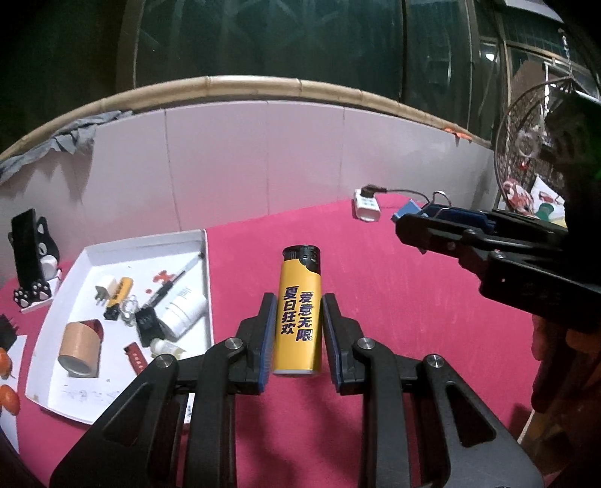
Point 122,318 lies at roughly 22.8 centimetres from the camera.
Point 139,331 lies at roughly 20.9 centimetres from the camera.
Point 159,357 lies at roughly 6.5 centimetres from the camera.
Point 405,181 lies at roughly 71.4 centimetres from the camera.
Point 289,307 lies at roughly 11.6 centimetres from the camera.
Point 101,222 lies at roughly 33.0 centimetres from the camera.
